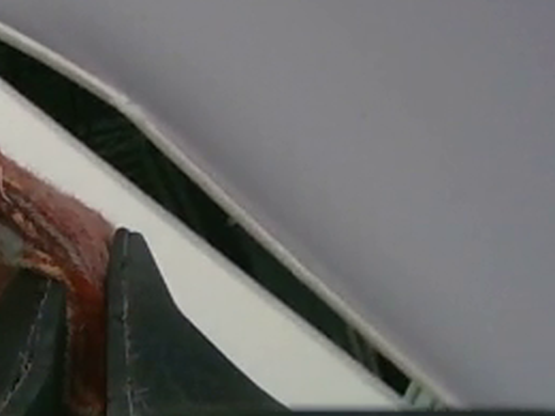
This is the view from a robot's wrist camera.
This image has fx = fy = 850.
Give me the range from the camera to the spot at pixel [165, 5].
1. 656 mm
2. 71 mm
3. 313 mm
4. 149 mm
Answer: 1.
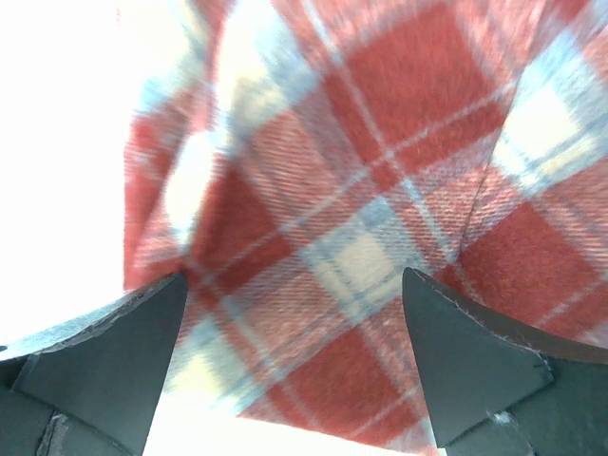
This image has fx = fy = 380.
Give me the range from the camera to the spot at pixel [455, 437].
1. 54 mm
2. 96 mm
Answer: 2.
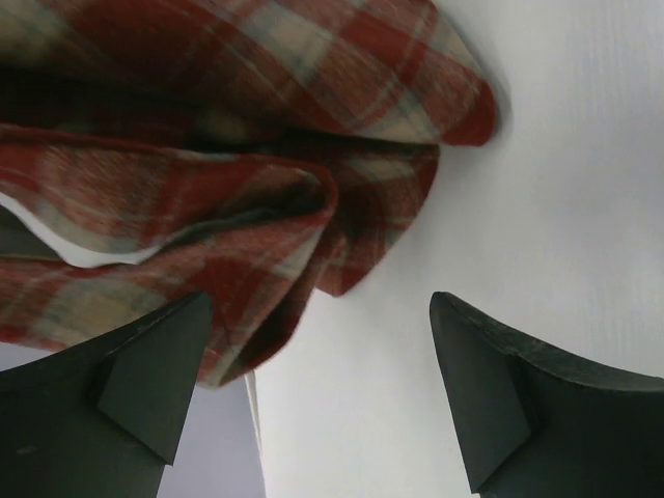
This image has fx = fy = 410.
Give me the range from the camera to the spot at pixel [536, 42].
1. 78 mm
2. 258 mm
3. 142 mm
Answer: 2.
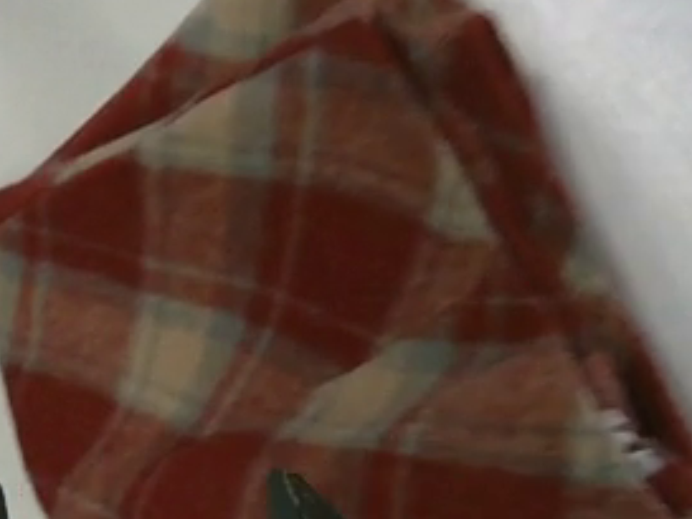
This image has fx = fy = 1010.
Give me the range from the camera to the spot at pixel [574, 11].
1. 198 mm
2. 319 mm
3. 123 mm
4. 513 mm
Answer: 2.
